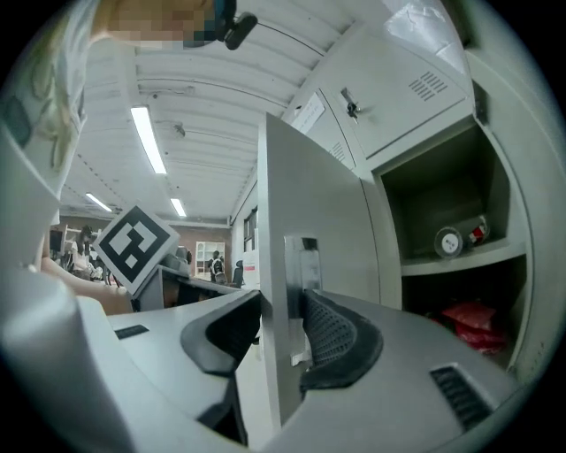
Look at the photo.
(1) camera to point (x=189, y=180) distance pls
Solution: approx. 2555 mm
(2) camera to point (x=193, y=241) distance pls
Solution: approx. 4148 mm
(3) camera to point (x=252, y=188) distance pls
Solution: approx. 2814 mm
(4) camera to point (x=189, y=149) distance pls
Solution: approx. 1749 mm
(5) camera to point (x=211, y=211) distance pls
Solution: approx. 4361 mm
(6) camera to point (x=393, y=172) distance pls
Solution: approx. 235 mm
